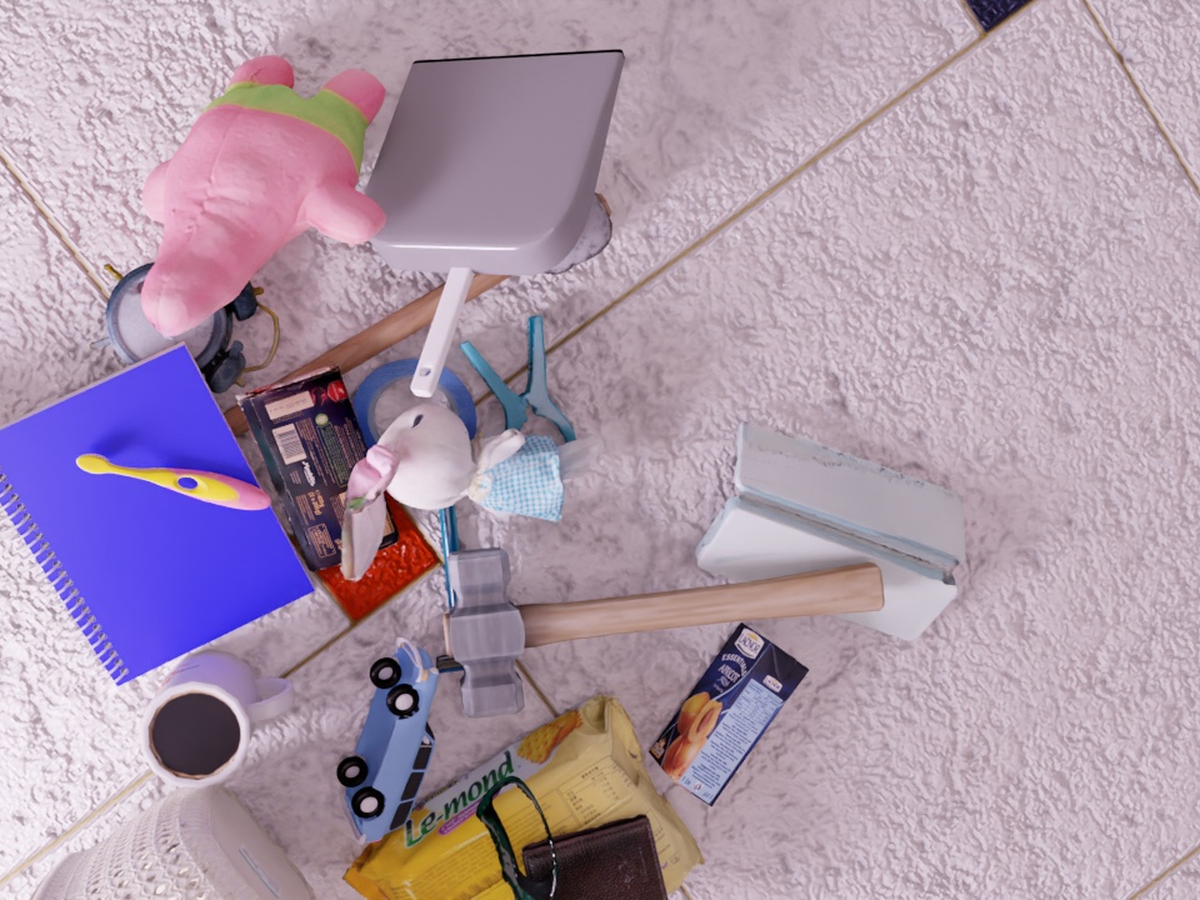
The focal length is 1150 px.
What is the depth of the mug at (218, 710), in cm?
82.9
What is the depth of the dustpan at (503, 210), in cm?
77.5
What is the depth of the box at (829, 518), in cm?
89.0
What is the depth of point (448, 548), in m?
0.86
